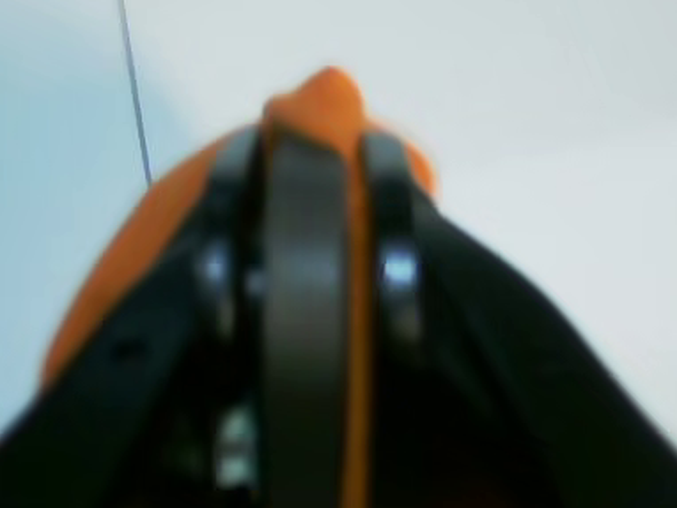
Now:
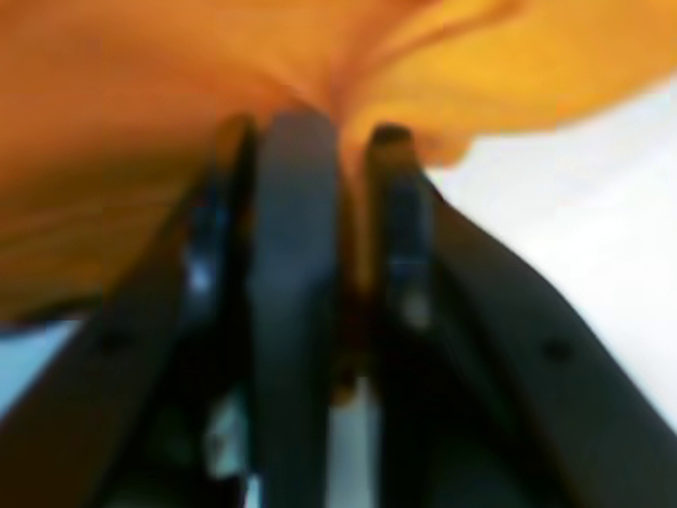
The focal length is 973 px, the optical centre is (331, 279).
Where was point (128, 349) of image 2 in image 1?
on the gripper
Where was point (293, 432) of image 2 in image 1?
on the gripper
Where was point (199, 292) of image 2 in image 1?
on the gripper
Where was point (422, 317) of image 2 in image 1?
on the gripper
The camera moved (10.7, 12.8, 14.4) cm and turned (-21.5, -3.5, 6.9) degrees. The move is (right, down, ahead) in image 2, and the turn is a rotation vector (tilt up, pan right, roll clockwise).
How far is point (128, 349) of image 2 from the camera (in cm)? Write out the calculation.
Same point in image 1: it moves with the camera, so can't triangulate
Estimated depth: about 8.4 cm
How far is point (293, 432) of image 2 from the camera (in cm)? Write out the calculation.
Same point in image 1: it moves with the camera, so can't triangulate
Estimated depth: about 9.7 cm
